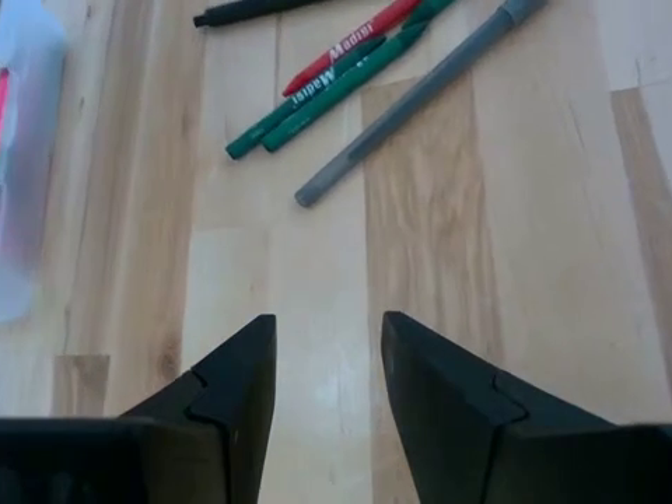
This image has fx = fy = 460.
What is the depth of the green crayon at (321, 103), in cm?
19.8
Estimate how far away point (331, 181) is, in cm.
19.4
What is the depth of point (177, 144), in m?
0.242
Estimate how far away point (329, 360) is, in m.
0.177
